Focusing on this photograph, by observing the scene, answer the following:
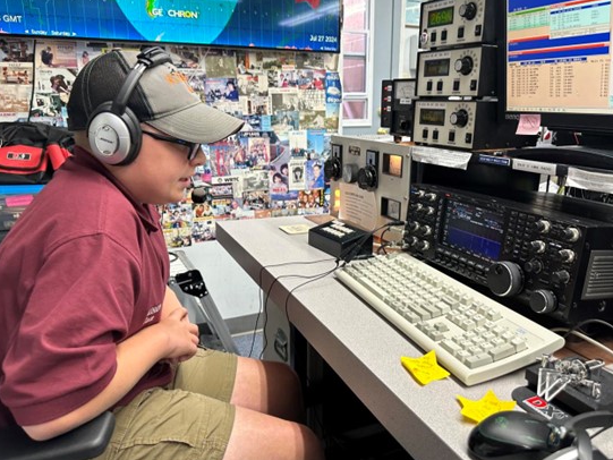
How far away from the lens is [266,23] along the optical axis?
230cm

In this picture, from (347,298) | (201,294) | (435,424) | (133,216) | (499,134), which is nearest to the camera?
(435,424)

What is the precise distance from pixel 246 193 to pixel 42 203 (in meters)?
1.67

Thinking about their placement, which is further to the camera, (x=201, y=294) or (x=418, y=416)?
(x=201, y=294)

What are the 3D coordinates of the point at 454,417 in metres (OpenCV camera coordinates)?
(0.20, 0.25, 0.69)

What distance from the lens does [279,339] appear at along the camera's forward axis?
5.36 ft

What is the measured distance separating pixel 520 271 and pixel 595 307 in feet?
0.45

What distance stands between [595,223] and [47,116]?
6.60 ft

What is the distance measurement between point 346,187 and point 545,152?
71 cm

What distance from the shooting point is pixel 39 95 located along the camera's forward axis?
205cm

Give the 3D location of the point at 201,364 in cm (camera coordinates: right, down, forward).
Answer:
(-25, 32, 124)

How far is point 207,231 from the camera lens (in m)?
2.44

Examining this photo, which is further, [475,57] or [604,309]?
[475,57]

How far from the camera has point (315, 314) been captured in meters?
1.01

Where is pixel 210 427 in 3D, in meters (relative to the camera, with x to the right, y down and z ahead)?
(-0.17, 0.35, 0.93)

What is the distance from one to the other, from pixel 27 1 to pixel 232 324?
5.34 ft

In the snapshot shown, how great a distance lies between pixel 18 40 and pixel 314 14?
124cm

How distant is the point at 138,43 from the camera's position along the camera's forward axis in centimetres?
214

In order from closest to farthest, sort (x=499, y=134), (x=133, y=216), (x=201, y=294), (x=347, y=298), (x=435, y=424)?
(x=435, y=424)
(x=133, y=216)
(x=347, y=298)
(x=499, y=134)
(x=201, y=294)

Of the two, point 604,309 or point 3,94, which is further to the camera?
point 3,94

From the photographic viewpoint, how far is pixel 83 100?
854 millimetres

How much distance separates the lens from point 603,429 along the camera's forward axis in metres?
0.65

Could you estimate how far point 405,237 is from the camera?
129 cm
